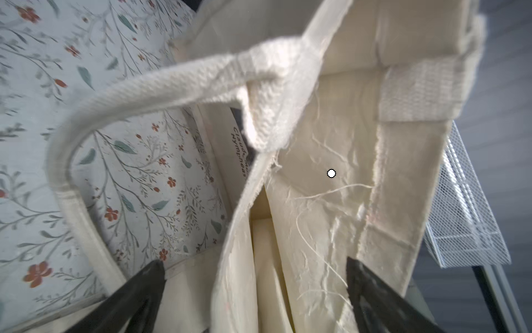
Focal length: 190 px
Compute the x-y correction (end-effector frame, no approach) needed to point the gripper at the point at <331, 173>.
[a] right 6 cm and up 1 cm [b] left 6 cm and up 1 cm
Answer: a
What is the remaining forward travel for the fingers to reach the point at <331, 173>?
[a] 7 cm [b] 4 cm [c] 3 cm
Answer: a
